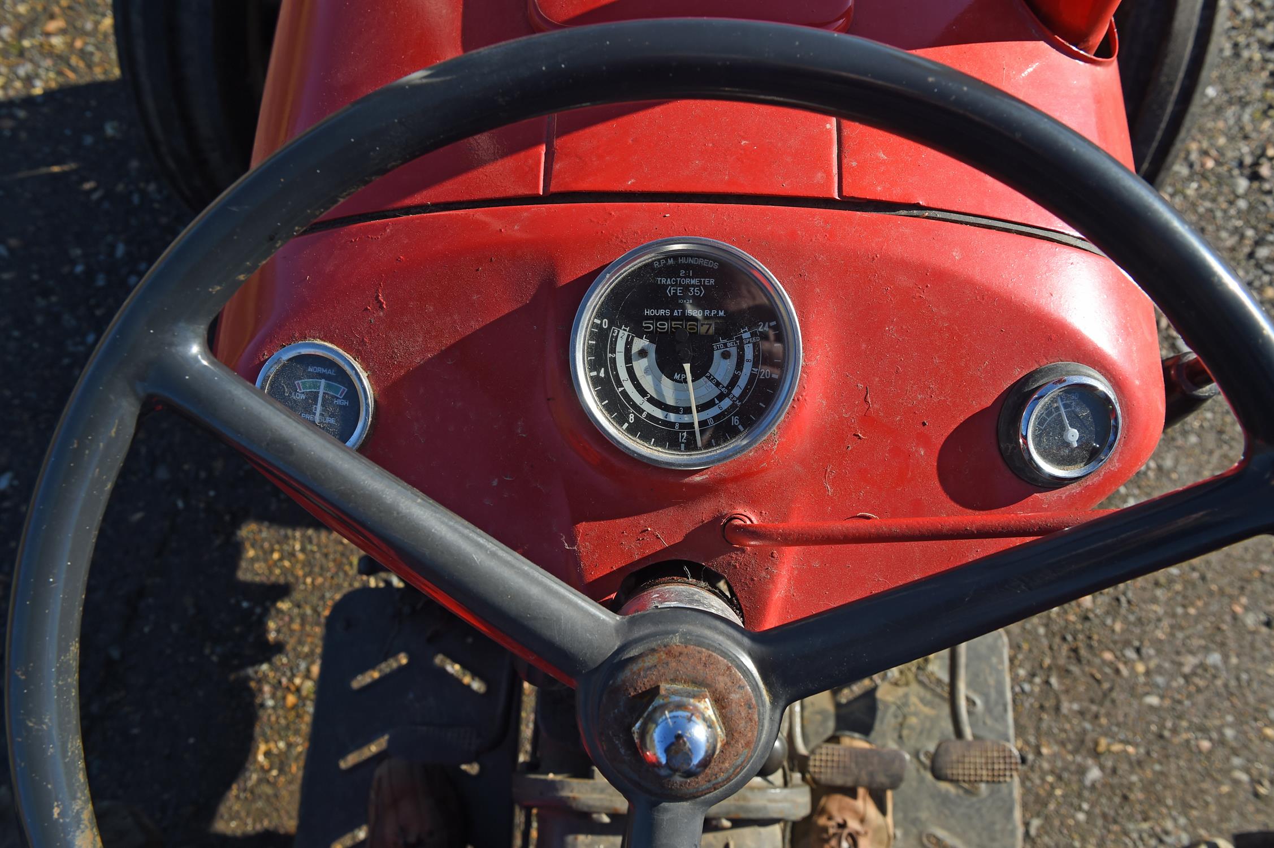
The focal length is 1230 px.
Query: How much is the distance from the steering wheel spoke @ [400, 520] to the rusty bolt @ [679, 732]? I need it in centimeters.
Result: 12.5 centimeters
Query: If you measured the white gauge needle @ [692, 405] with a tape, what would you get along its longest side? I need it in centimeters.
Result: 3.9 centimeters
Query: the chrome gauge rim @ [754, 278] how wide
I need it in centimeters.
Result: 10.5 centimeters
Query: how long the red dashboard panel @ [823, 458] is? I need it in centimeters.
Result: 44.9 centimeters
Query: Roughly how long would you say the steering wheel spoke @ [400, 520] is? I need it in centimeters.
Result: 19.4 centimeters
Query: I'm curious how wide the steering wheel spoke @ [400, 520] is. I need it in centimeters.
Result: 2.6 centimeters
